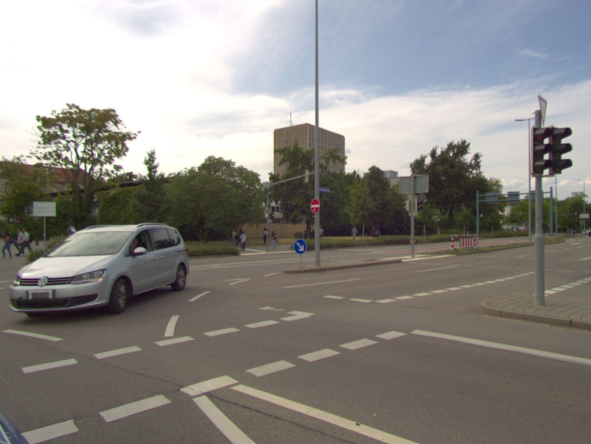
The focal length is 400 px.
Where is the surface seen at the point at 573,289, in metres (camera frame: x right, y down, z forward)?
(6.81, 1.60, 9.55)

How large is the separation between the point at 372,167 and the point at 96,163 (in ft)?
131

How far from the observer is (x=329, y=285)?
431 inches

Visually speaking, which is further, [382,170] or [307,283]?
[382,170]

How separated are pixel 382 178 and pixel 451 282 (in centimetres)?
5390

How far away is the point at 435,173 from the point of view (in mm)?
78875

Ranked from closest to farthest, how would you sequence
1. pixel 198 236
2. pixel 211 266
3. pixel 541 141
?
pixel 541 141, pixel 211 266, pixel 198 236

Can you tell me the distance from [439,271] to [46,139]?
47.3 meters

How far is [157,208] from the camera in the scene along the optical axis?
25.4 metres

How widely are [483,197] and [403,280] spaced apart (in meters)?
72.3

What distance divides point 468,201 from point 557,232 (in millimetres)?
17247

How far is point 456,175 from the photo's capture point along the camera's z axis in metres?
74.6

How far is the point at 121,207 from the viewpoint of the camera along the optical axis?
149ft

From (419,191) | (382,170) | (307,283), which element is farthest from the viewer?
(382,170)

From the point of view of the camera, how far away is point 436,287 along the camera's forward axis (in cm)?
1034

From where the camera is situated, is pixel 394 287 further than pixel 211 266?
No

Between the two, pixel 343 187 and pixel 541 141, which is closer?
pixel 541 141

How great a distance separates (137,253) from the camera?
8.53m

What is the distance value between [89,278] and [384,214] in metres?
57.7

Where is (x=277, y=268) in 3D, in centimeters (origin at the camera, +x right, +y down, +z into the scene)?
(-78, 201, 1783)

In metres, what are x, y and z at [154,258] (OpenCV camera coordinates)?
(-3.14, 0.79, 9.09)

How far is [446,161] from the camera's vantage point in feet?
247

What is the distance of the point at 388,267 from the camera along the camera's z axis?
664 inches
